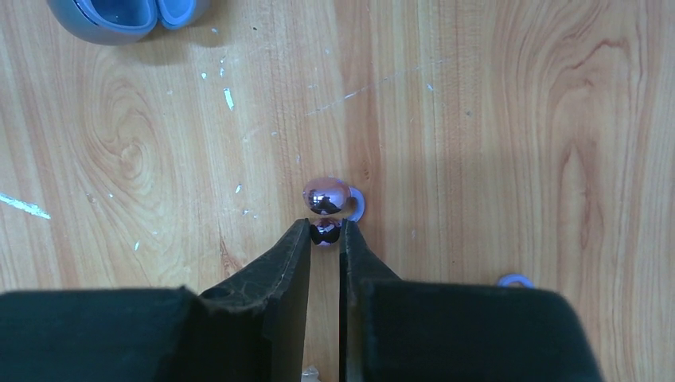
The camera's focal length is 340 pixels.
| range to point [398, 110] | 14.3 centimetres. |
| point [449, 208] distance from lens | 15.2 centimetres. |
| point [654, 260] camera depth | 15.8 centimetres. |
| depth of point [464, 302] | 3.3 centimetres. |
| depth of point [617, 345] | 16.6 centimetres. |
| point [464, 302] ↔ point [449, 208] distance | 12.5 centimetres. |
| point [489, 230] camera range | 15.4 centimetres. |
